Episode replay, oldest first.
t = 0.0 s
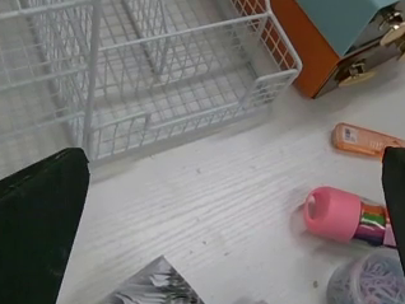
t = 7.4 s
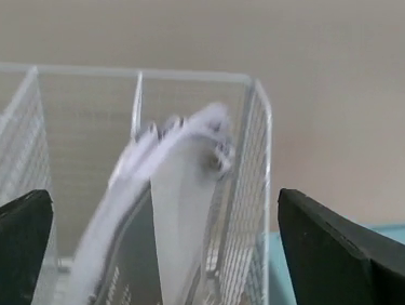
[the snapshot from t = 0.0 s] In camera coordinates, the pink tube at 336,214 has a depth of 40.9 centimeters.
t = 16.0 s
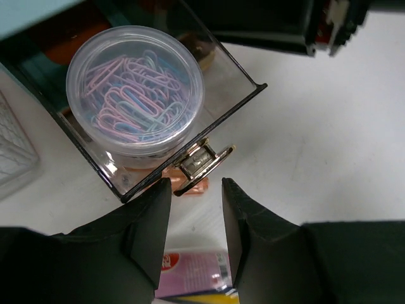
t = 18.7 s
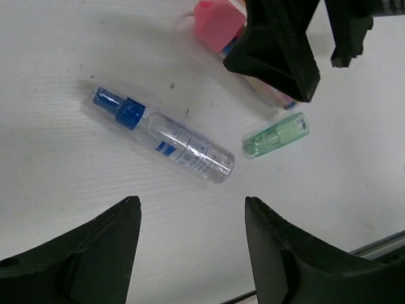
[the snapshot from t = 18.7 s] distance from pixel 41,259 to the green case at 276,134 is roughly 28.2 centimeters
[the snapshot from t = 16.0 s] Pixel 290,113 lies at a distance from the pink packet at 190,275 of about 19.7 centimeters.
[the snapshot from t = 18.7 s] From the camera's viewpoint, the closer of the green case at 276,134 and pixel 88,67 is pixel 88,67.
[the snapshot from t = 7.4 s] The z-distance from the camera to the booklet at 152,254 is 23.5 centimeters.
